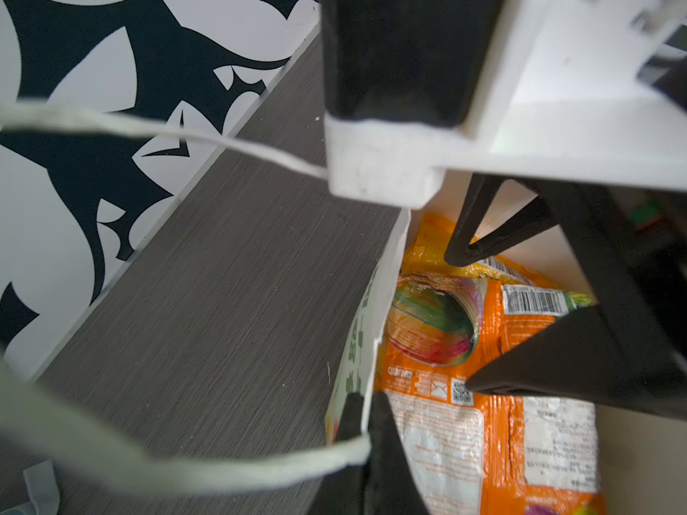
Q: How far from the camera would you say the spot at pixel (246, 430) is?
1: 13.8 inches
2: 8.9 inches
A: 1
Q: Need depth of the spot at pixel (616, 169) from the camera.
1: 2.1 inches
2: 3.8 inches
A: 1
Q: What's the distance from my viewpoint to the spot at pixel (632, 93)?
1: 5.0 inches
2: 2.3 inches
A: 2
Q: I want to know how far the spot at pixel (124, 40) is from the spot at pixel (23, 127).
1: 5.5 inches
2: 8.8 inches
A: 1
